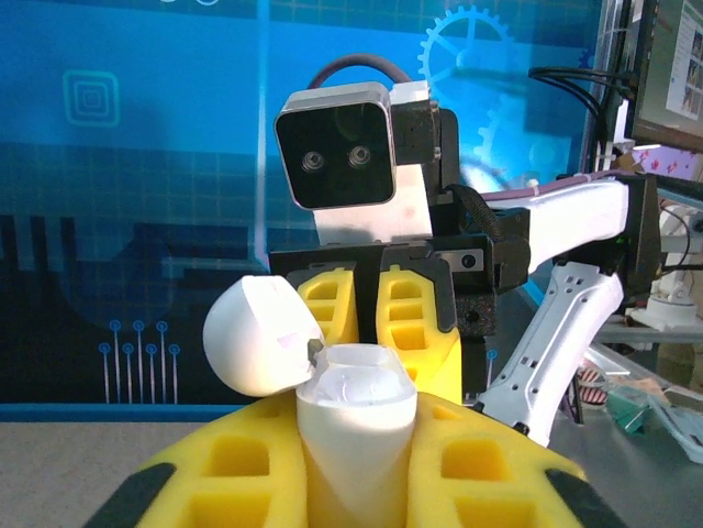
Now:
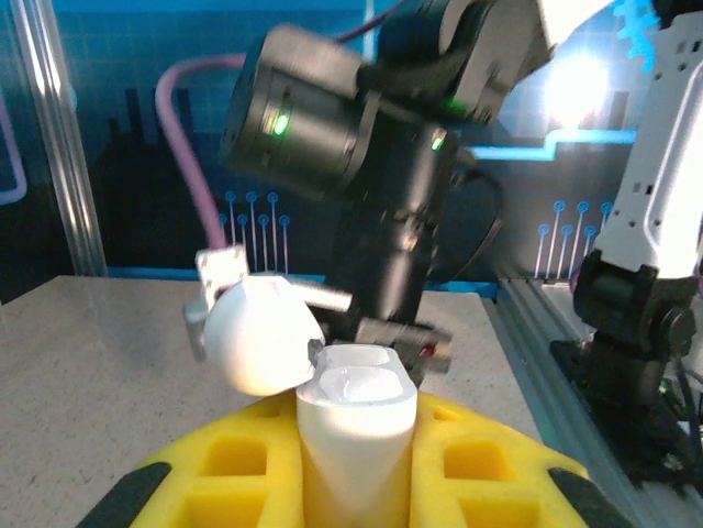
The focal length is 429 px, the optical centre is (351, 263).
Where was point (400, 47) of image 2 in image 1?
moved
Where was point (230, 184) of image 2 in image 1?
[115, 312]
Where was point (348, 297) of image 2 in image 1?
out of view
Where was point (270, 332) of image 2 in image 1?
moved
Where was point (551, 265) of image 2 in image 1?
hidden
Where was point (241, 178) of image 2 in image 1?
[127, 307]
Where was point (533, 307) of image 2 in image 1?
hidden
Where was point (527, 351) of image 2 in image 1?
hidden
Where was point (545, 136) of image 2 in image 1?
hidden
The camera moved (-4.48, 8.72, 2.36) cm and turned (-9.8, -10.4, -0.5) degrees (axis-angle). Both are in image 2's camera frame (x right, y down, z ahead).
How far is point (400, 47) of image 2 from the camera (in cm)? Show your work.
Match in image 1: it moved, so can't triangulate
Estimated depth ≈ 23.0 cm
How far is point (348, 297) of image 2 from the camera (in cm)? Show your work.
Match in image 1: out of view, so can't triangulate
Estimated depth ≈ 21.9 cm
